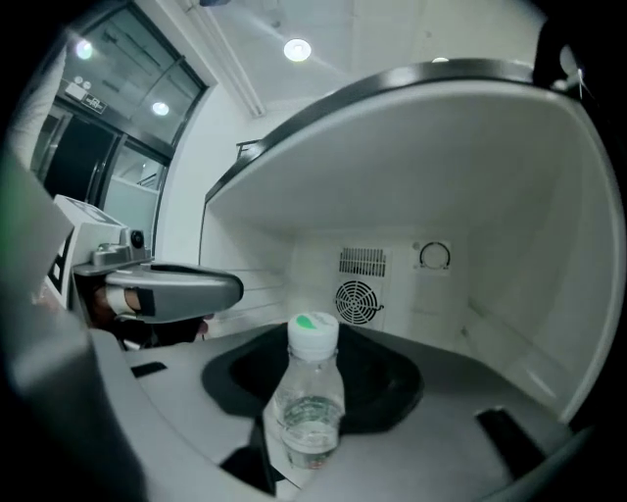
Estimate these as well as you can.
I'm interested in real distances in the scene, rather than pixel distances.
how far away is the point at column 218, row 150 from the point at column 212, row 156
Round it.
26cm.
Please identify which of the point at column 309, row 146 and the point at column 192, row 213 is nearest the camera.
The point at column 309, row 146.
Work out how far the point at column 281, row 143 is from the camera's viewpoint. Round it.
8cm.
What's the straight distance from the point at column 309, row 146 over to the point at column 281, row 143? Round it.
2cm.
what is distance of the point at column 212, row 156 to the camera
Round it.
227cm.
How much extra distance from the camera does the point at column 218, row 150 have compared with the point at column 440, row 264? Round it.
222cm.
How far from the camera would you say the point at column 237, row 314 is? Round it.
26cm.
In the actual world, the point at column 237, row 314 is how far from the point at column 192, row 213? Round it.
286cm.
